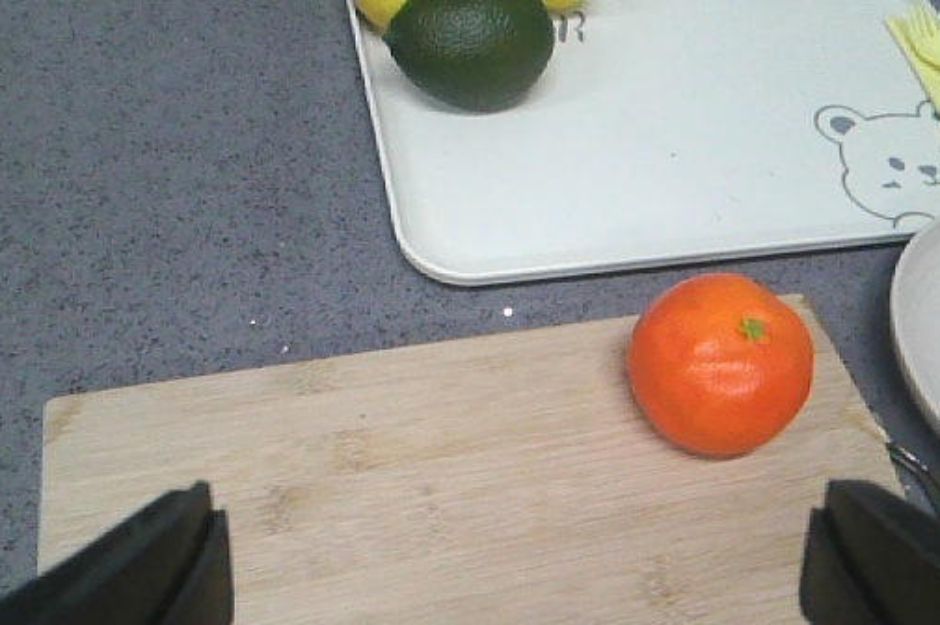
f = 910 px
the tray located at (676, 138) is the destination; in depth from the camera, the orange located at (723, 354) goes farther
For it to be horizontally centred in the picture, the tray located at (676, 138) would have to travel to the left.
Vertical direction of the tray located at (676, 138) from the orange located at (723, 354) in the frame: up
